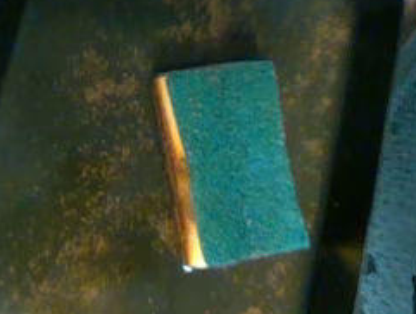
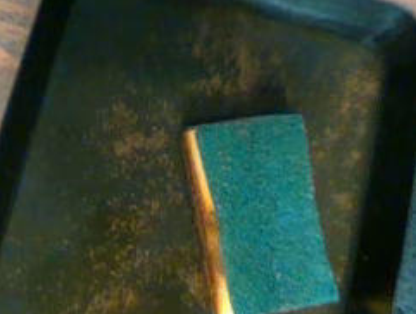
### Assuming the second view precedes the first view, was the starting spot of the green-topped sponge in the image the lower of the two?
yes

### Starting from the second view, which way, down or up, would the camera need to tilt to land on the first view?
down

